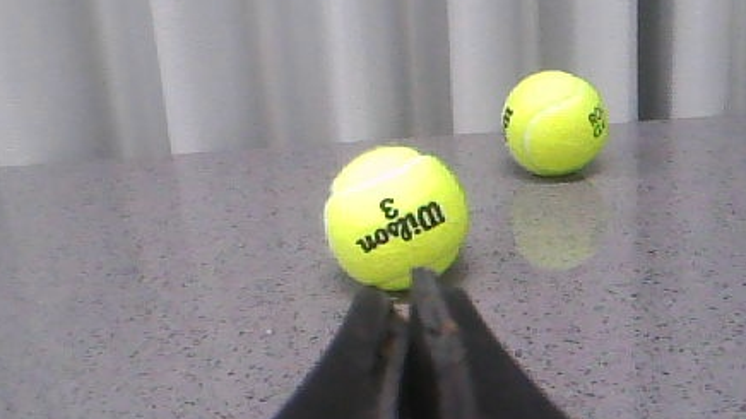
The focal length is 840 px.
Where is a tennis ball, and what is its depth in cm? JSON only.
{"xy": [397, 207], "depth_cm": 37.3}
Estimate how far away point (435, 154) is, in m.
0.628
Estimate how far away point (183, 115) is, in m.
0.672
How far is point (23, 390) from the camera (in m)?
0.342
